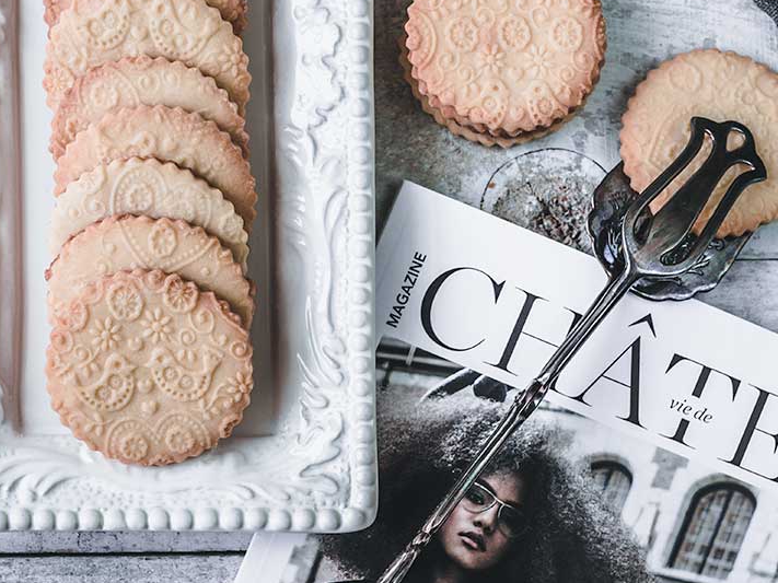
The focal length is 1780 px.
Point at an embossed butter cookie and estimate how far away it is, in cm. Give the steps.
Location: (149, 254)
Opposite edges: (59, 256), (241, 267)
Span in the image = √((241 − 59)² + (267 − 256)²) = 182 px
Physical span ≈ 6.8 cm
Depth = focal length × physical span ÷ span in the image = 1780 × 6.8 ÷ 182 = 66.5 cm
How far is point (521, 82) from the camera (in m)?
0.710
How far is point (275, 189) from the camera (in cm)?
71.3
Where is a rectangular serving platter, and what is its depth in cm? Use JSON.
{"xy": [8, 111], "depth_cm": 70.7}
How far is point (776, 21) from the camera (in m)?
0.745
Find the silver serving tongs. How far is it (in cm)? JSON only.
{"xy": [626, 266], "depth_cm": 70.6}
